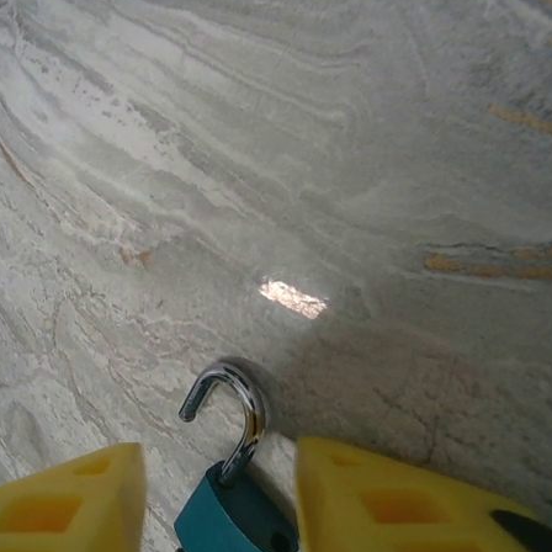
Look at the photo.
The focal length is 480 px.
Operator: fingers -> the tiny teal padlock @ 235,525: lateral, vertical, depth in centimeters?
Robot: The fingertips need to go 0.3 centimetres right, 1.7 centimetres down and 0.1 centimetres back.
